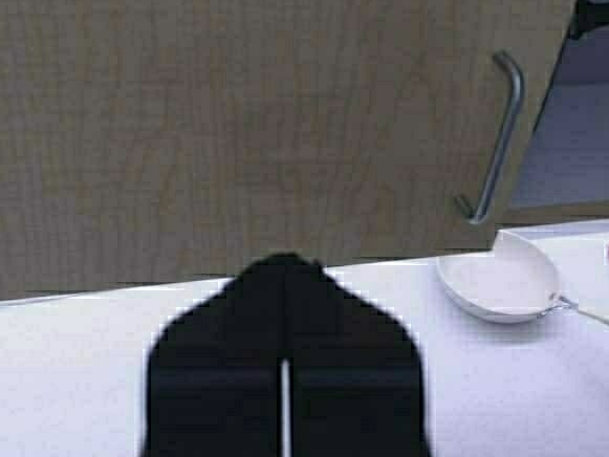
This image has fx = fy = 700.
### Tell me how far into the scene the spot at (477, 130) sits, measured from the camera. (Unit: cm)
37.1 cm

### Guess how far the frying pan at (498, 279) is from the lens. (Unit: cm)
89.2 cm

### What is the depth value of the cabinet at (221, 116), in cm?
33.4 cm

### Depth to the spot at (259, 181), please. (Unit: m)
0.369 m

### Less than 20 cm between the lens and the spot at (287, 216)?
no

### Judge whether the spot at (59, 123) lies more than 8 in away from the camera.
yes

